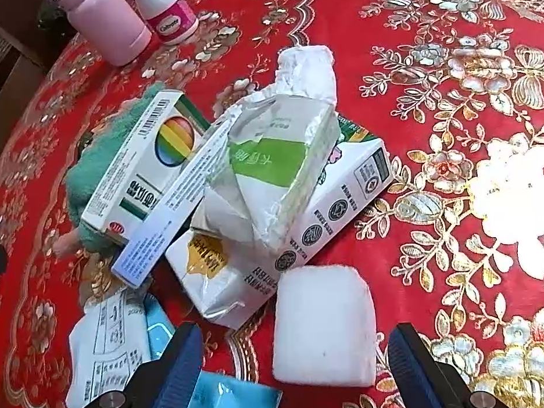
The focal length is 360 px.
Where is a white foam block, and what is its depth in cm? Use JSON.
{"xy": [325, 314], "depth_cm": 12.0}
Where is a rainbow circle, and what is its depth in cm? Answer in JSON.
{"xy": [176, 136], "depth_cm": 21.8}
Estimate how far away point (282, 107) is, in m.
0.165
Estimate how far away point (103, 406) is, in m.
0.070
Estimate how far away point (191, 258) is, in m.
0.171
